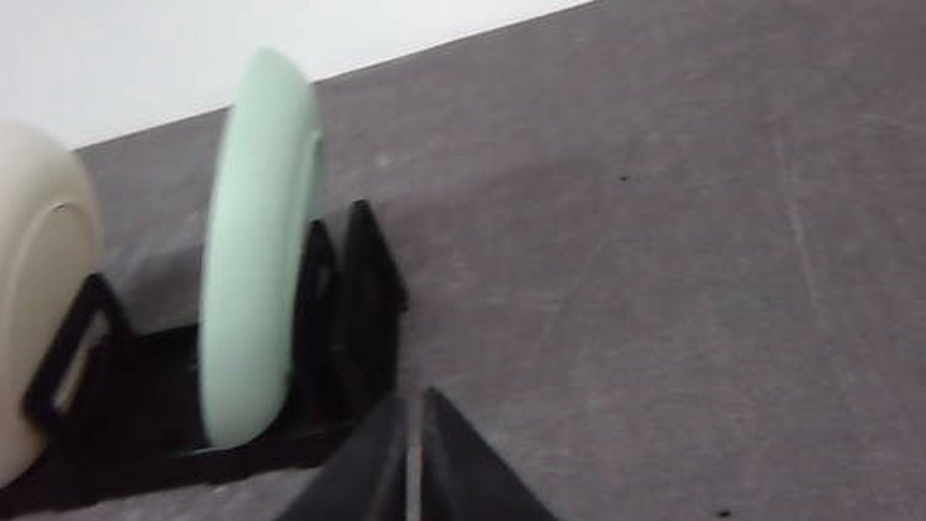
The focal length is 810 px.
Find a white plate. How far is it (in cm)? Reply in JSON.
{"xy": [6, 241], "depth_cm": 37.6}
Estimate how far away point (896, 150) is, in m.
0.464
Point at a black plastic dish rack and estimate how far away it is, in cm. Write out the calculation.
Position in the image: (130, 433)
Opposite edges: (79, 293), (134, 492)
Size in pixels = √((134 − 79)² + (492 − 293)²) = 206 px
Actual size ≈ 11.7 cm
Distance from the camera = focal length × actual size / size in pixels = 810 × 11.7 / 206 = 46.0 cm
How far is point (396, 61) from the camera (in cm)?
77.1
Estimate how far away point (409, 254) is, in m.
0.529
